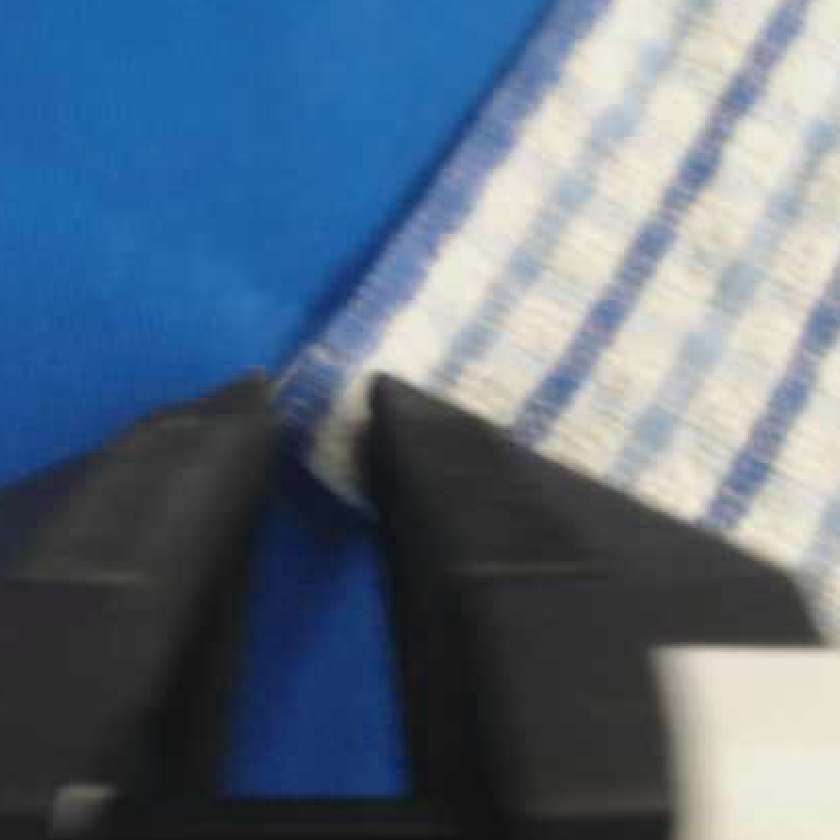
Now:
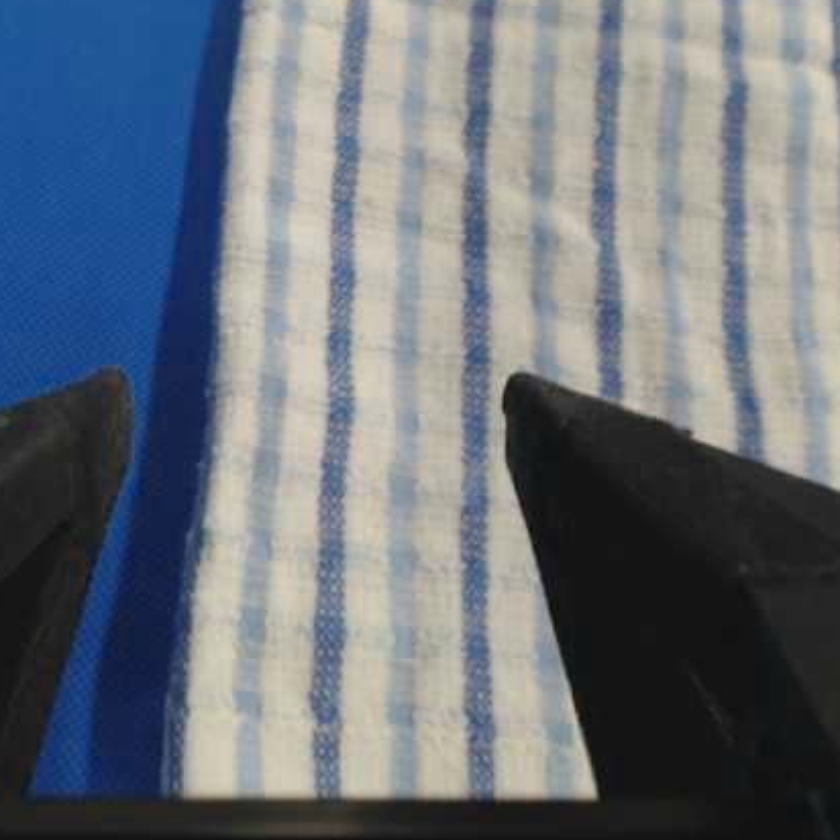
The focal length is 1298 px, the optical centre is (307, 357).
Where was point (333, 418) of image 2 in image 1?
out of view
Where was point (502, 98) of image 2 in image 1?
out of view
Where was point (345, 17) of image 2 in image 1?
out of view
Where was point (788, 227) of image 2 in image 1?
out of view
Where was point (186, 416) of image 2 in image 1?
out of view
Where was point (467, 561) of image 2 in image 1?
out of view
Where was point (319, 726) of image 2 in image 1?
out of view
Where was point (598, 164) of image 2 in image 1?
out of view
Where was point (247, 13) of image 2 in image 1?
out of view
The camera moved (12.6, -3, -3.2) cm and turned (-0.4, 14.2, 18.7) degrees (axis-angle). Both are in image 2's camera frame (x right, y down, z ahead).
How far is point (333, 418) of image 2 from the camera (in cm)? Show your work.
In image 1: out of view, so can't triangulate
Depth ≈ 23.6 cm
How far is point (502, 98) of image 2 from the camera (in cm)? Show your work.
In image 1: out of view, so can't triangulate
Depth ≈ 26.6 cm
